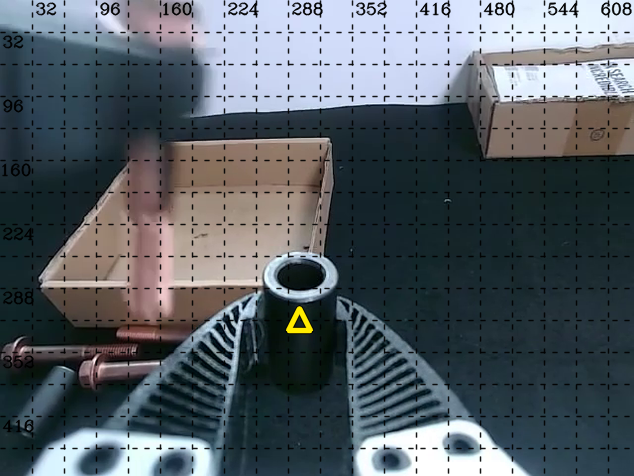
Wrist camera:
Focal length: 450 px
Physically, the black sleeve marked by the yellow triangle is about 1.6 inches in length.
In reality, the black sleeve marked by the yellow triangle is 0.7 inches wide.
